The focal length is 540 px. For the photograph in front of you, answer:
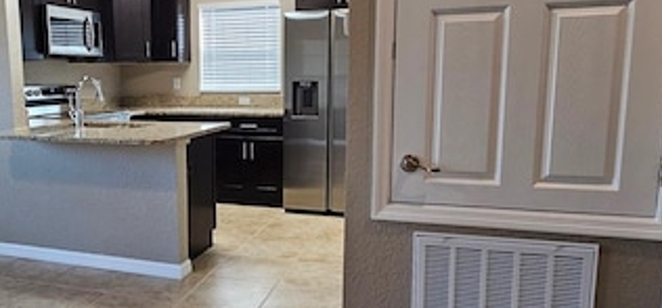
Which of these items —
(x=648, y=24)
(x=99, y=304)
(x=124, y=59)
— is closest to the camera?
(x=648, y=24)

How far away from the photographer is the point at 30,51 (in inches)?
155

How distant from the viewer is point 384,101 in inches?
75.5

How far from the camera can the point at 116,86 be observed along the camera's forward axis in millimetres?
5552

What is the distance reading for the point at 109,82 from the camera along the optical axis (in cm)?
544

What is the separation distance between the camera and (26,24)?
390 centimetres

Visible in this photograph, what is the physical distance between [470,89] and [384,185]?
0.43 meters

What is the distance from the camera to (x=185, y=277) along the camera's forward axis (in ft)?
10.2

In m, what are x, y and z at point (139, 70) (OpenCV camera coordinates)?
(-2.12, -0.92, 5.58)

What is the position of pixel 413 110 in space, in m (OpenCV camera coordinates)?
(0.26, -0.15, 1.91)

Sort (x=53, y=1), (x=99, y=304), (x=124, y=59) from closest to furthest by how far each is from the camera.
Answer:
(x=99, y=304)
(x=53, y=1)
(x=124, y=59)

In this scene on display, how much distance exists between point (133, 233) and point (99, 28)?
2.64 metres

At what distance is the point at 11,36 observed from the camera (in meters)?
3.04

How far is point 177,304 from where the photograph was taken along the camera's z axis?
276cm

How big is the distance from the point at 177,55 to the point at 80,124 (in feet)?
6.88

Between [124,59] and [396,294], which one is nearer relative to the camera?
[396,294]

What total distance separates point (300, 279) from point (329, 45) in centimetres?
208

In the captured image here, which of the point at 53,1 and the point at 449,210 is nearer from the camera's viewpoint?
the point at 449,210

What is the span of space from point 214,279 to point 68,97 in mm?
2547

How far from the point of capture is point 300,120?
15.3 ft

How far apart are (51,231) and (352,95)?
2.39 meters

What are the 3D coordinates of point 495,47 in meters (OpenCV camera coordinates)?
(0.51, -0.35, 1.85)

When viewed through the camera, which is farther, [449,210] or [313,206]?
[313,206]
